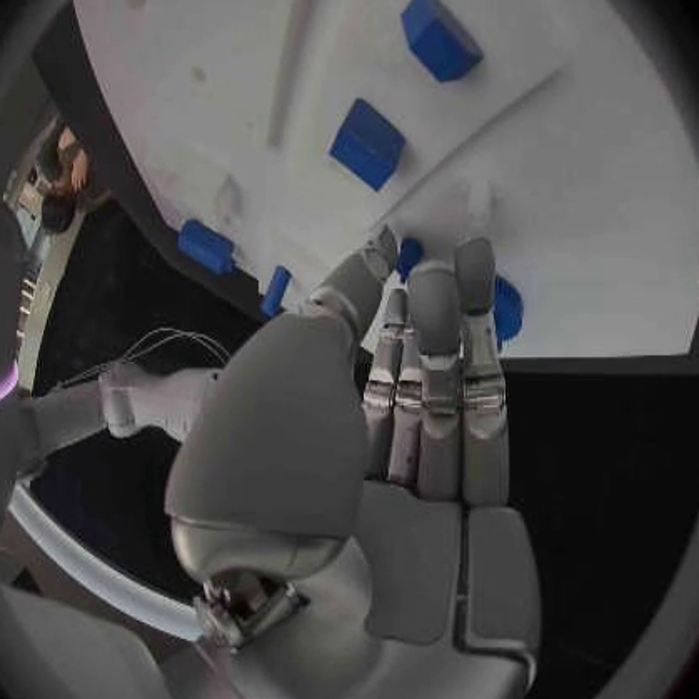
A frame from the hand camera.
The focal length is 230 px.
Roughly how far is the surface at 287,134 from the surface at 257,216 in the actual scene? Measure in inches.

3.3

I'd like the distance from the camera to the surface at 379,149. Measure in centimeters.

6.3

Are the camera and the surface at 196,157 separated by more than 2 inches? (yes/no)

Yes.

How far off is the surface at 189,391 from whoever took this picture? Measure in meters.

0.299

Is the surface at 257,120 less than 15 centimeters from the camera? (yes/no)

Yes.

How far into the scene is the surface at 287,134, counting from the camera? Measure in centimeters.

8.9

